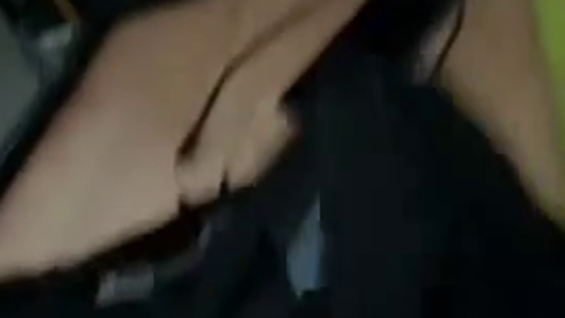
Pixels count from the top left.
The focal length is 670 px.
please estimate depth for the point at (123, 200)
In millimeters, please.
That's 478 millimeters.
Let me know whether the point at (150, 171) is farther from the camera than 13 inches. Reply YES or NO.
YES
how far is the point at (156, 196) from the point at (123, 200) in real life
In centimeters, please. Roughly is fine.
Around 3 centimeters.
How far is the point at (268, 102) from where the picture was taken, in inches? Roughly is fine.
Roughly 19 inches from the viewpoint.
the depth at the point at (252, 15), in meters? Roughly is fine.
Roughly 0.62 meters.
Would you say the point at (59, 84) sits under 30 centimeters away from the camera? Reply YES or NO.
NO
